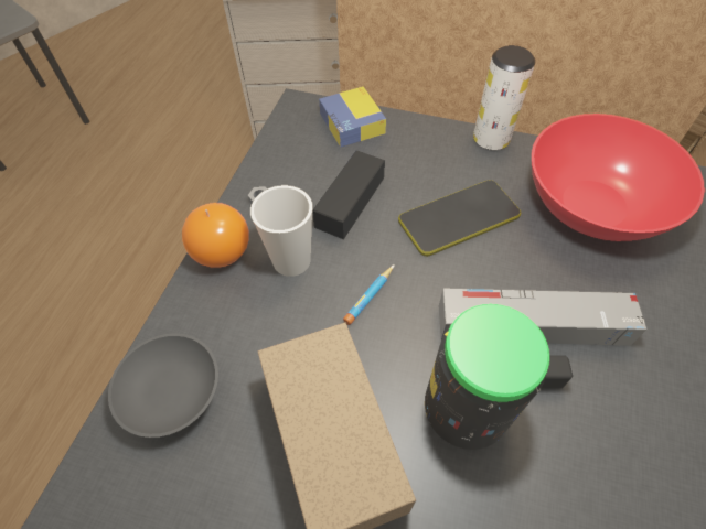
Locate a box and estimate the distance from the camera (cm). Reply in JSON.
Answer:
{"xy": [334, 433], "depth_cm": 43.1}

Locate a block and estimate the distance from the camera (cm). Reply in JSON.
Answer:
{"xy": [349, 194], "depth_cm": 62.5}

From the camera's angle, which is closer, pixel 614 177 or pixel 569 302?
pixel 569 302

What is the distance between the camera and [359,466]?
415 mm

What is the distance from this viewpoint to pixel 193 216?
1.868 feet

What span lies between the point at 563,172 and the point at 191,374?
1.744 feet

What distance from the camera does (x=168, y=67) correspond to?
7.918 feet

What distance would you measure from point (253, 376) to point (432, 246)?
260 millimetres

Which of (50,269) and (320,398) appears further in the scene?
(50,269)

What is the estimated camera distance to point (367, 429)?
1.419 ft

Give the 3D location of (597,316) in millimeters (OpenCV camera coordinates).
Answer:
(253, 54, 522)

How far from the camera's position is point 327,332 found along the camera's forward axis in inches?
19.09

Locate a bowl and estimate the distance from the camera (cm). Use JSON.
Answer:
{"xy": [162, 385], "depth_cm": 52.3}

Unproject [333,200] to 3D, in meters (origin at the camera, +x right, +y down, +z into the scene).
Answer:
(-0.024, -0.079, 0.621)

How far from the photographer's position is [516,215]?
64.0 centimetres

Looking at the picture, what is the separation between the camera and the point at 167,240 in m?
1.827

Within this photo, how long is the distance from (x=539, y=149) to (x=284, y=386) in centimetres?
43.9

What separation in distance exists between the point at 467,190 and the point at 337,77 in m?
1.271

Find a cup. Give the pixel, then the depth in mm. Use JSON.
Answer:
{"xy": [284, 216], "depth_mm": 584}

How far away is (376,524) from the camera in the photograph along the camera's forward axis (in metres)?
0.433

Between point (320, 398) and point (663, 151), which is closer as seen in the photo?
point (320, 398)
